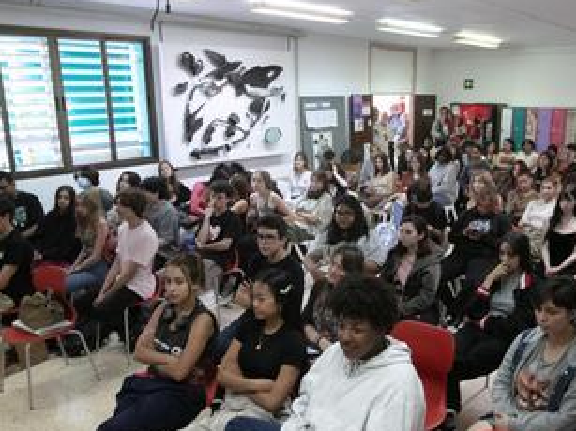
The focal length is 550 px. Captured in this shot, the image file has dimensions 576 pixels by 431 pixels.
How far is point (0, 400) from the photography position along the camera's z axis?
401 centimetres

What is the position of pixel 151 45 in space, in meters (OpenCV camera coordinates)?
(-1.78, -2.23, 7.66)

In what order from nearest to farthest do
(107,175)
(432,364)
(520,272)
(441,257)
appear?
(432,364) → (520,272) → (441,257) → (107,175)

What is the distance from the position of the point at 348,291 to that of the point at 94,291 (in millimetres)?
3215

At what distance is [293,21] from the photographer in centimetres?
814

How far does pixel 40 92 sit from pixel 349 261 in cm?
491

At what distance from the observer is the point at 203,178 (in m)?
8.42

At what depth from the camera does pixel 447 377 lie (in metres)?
2.95

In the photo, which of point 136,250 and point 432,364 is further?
point 136,250

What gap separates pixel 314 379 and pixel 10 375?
10.4 feet

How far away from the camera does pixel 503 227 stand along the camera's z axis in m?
4.10

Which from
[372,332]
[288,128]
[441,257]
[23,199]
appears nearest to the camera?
[372,332]

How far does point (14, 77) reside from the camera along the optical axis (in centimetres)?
646

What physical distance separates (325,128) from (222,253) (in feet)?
17.8

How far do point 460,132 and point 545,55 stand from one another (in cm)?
234

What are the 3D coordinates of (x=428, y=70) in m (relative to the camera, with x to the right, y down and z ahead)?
(3.42, -3.44, 13.11)

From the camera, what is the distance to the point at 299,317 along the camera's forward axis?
2.80 m

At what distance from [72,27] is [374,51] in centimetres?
630

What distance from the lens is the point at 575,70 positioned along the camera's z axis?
442 inches

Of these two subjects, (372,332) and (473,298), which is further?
(473,298)

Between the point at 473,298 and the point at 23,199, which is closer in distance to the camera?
the point at 473,298

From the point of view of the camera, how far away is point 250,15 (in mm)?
7666

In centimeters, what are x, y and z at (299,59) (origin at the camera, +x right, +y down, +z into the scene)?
(24, -265, 959)
